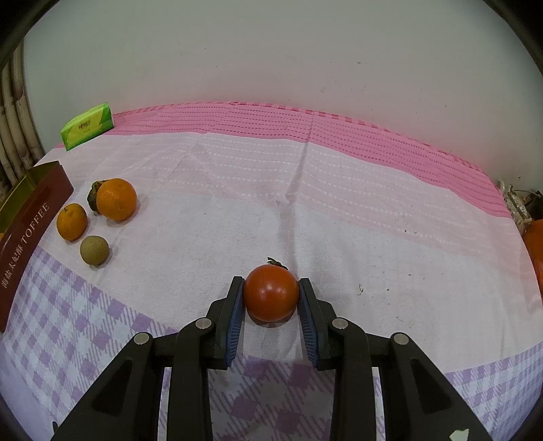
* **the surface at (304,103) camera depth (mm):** 343
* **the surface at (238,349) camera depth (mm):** 102
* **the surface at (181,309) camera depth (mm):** 114
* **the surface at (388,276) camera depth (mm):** 134
